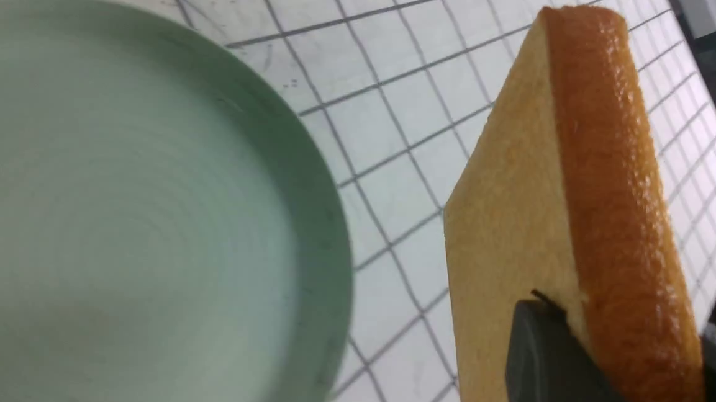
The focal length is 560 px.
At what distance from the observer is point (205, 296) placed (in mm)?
229

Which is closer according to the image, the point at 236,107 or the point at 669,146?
the point at 236,107

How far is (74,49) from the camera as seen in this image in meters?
0.217

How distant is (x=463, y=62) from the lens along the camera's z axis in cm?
38.9

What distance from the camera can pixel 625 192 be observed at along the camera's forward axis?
90mm

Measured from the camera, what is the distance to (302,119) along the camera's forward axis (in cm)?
28.3

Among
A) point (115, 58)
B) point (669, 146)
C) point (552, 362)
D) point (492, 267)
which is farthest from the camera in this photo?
point (669, 146)

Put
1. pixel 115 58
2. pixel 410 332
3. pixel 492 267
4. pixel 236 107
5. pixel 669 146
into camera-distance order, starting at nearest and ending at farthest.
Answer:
1. pixel 492 267
2. pixel 115 58
3. pixel 236 107
4. pixel 410 332
5. pixel 669 146

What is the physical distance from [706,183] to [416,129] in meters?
0.437

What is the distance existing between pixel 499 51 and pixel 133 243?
31.1 cm

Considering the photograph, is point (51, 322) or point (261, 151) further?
point (261, 151)

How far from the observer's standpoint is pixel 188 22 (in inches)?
10.01

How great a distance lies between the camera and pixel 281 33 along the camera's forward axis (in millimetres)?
289

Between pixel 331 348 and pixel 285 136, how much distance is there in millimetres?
100

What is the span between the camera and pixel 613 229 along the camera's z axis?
88 mm

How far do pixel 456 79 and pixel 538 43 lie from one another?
27.9 centimetres

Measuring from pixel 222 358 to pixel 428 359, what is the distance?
0.119 m

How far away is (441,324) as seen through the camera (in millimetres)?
311

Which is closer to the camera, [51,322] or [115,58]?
[51,322]

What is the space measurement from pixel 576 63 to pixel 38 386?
7.40 inches

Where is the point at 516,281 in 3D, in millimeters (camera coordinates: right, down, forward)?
(34, 17, 120)

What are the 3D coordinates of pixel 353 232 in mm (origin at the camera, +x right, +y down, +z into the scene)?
(-3, 16, 286)

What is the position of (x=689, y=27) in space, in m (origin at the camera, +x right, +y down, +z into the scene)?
(0.480, -0.252, 0.812)
